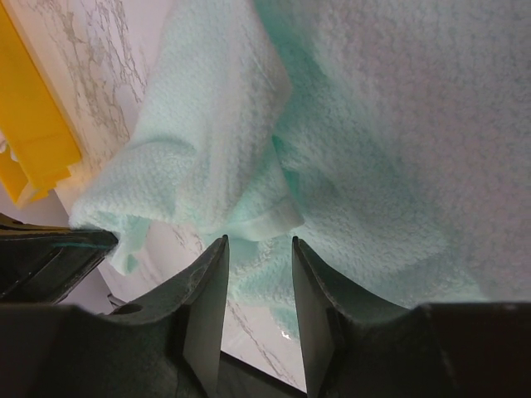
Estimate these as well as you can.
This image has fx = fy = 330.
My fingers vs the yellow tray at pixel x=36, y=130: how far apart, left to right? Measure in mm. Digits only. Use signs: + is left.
249
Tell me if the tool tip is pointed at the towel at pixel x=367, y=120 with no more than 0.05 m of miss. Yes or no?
no
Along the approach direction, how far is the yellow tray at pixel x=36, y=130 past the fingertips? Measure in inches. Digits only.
8.3
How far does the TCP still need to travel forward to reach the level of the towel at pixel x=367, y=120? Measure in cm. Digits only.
1.4
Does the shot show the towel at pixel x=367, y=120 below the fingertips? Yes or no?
no
